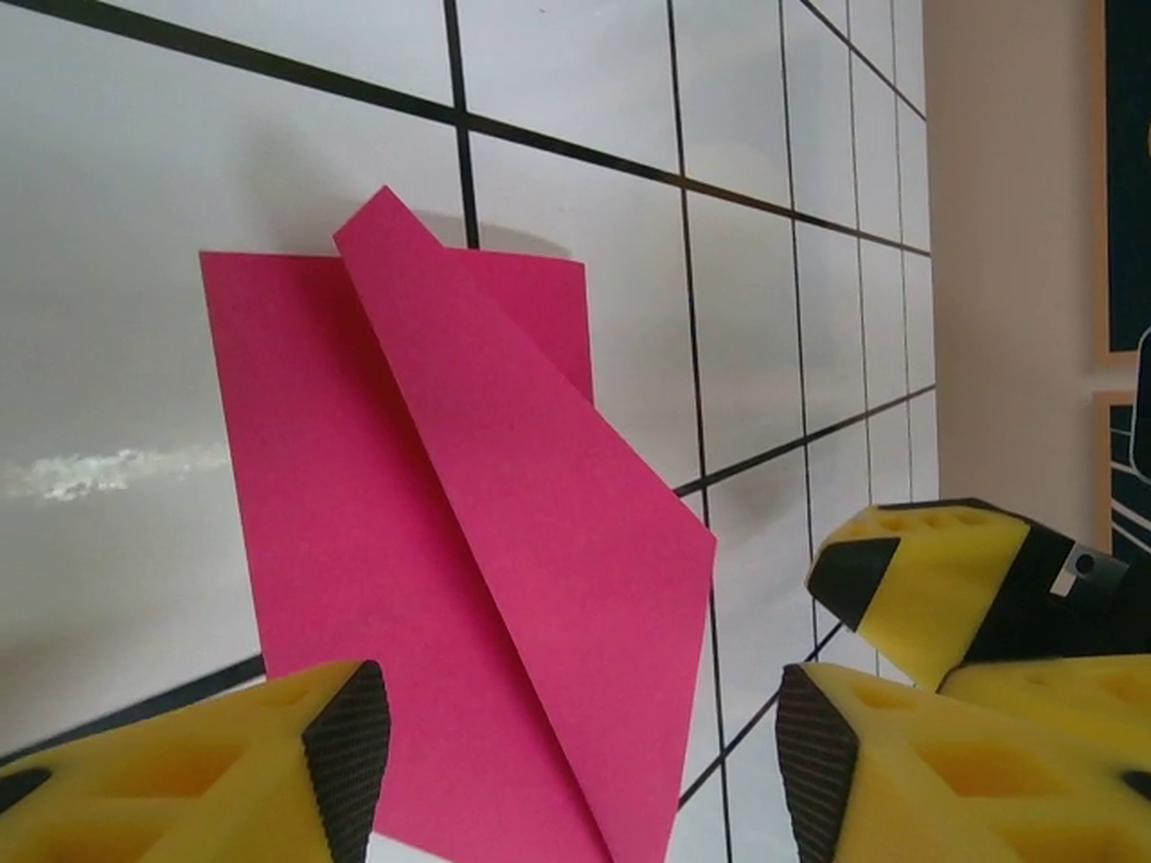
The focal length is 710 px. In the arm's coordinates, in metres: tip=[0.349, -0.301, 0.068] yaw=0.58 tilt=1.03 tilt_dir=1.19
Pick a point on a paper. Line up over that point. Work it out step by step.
Paper: at (454, 525)
Going straight down, the gripper lands at: (324, 636)
Offset right in the picture ~ 0.030 m
Offset up in the picture ~ 0.019 m
Picture right, in the arm's axes = (cos(yaw), sin(yaw)) = (cos(0.58), sin(0.58)) = (0.836, 0.548)
Picture up, in the arm's axes = (-sin(yaw), cos(yaw)) = (-0.548, 0.836)
Move = offset right * picture right + offset up * picture up = 0.030 * (0.836, 0.548) + 0.019 * (-0.548, 0.836) = (0.015, 0.032) m
New position = tip + move = (0.349, -0.301) + (0.015, 0.032) = (0.364, -0.269) m
Length of the move = sqrt(0.015**2 + 0.032**2) = 0.035 m
Lined up to begin with (within 0.02 m)? 0.035 >= 0.02, so no
